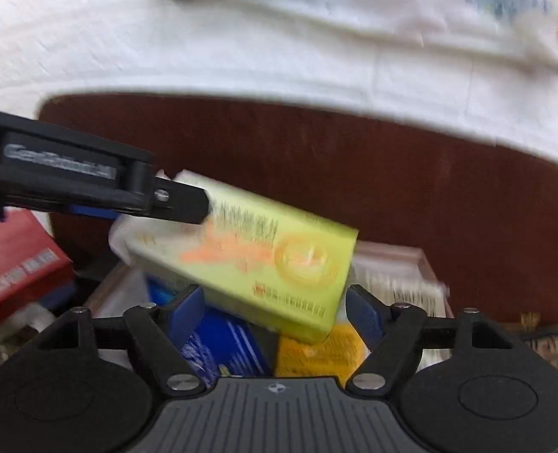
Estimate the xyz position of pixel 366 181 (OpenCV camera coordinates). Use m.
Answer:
(0.078, -0.040, 0.275)

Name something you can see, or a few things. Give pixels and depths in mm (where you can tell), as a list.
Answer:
- blue box (226, 342): 167 mm
- yellow-green box (268, 262): 144 mm
- container (403, 270)
- orange-yellow box (319, 353): 161 mm

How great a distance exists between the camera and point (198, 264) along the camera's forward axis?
156mm

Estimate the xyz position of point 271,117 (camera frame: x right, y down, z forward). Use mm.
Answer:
(-7, -93, 258)

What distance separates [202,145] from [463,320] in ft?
0.825

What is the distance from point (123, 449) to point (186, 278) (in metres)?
0.122

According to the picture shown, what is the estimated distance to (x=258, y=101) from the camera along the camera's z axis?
254 millimetres

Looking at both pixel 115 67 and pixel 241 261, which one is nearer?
pixel 241 261

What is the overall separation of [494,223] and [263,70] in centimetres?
27.9

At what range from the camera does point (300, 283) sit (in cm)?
14.0

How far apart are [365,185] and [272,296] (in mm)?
172

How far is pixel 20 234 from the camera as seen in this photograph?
0.734 ft

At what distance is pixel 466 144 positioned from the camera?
24.9 cm

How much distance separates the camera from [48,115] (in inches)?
10.63

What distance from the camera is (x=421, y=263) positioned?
27.8cm

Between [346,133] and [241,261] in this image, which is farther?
[346,133]

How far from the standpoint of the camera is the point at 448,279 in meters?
0.311

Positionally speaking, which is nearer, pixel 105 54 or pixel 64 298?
pixel 64 298
